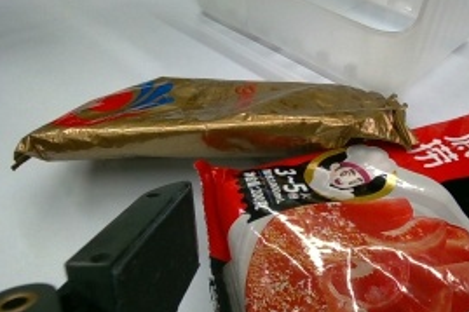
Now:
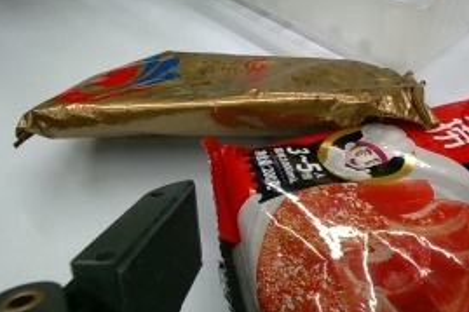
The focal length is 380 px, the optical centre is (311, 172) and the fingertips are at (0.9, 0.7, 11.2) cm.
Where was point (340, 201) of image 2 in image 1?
[324, 220]
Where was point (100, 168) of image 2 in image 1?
[96, 189]
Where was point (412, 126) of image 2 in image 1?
[394, 147]
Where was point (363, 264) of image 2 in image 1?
[346, 279]
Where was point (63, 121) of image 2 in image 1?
[60, 144]
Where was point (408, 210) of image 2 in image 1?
[388, 227]
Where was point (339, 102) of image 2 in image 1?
[324, 125]
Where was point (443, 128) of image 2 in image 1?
[423, 148]
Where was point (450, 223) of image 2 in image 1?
[428, 240]
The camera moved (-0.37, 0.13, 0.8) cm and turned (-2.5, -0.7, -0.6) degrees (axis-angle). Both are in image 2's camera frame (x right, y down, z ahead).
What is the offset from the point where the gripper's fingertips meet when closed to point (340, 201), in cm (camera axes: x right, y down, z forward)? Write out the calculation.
Same point in image 1: (324, 220)
Lens distortion: small
Without the rotation = (324, 220) rotated by (2.5, 0.7, 0.6) degrees = (328, 203)
Parallax in x = 328 - 340 = -12 px
Pixels from centre = 328 - 311 = 17 px
Depth = (focal length · move right - pixels from centre · move ahead) / parallax = (380 · (-0.37) - 17 · 0.8) / (-12) = (-140.6 - 13.6) / (-12) = -154.2 / (-12) = 12.8 cm
Right of the camera = (x - centre x) · depth / focal length = (340 - 311) · 12.8 / 380 = 1.0 cm
Down from the camera = (y - centre y) · depth / focal length = (201 - 172) · 12.8 / 380 = 1.0 cm
From the fingertips = (right, down, depth) - fingertips = (1.0, 1.0, 12.8) - (0.9, 0.7, 11.2) = (0.1, 0.3, 1.6) cm
If I closed now, would that point be between the fingertips? maybe
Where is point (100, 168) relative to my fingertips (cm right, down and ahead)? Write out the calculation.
Same point in image 1: (96, 189)
Lens distortion: small
Without the rotation = (96, 189) rotated by (2.5, 0.7, 0.6) degrees = (102, 170)
Parallax in x = 102 - 100 = 2 px, too small to triangulate
Depth by eye ≈ 20.0 cm
Right of the camera = (x - centre x) · depth / focal length = (100 - 311) · 20.0 / 380 = -11.1 cm
Down from the camera = (y - centre y) · depth / focal length = (168 - 172) · 20.0 / 380 = -0.2 cm
From the fingertips = (right, down, depth) - fingertips = (-11.1, -0.2, 20.0) - (0.9, 0.7, 11.2) = (-12.0, -0.9, 8.8) cm
If I closed now, would that point be between the fingertips? no
